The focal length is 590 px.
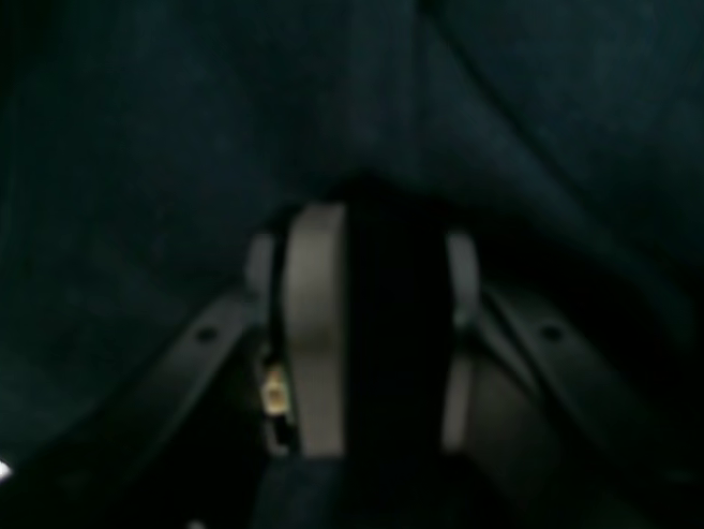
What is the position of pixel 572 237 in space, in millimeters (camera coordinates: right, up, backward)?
(37, 4, -98)

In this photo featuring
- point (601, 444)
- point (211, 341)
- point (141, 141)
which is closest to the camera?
point (601, 444)

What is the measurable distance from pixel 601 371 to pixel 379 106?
2.35 inches

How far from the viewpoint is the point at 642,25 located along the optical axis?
8.9 centimetres

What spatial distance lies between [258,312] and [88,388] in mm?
74

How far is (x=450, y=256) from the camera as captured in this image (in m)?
0.10

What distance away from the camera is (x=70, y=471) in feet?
0.20

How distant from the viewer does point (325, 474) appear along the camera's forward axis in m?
0.11

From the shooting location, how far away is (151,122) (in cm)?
12.7

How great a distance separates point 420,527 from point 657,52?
91mm

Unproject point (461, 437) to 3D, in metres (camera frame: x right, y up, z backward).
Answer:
(0.019, -0.030, -0.100)

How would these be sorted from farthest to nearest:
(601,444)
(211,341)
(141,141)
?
(141,141)
(211,341)
(601,444)

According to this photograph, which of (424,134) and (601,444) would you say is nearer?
(601,444)

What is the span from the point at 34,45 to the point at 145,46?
0.106 feet

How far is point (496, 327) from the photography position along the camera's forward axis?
0.284 feet

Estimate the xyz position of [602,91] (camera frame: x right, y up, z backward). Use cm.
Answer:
(4.0, 2.8, -9.3)

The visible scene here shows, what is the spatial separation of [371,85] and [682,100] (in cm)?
5.1

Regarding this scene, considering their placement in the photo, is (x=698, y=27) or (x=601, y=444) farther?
(x=698, y=27)

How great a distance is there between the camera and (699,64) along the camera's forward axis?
3.41 inches

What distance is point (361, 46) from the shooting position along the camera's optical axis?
0.11 meters

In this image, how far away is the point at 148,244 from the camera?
0.13 meters

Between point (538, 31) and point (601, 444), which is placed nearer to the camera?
point (601, 444)

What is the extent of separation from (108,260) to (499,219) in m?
0.09
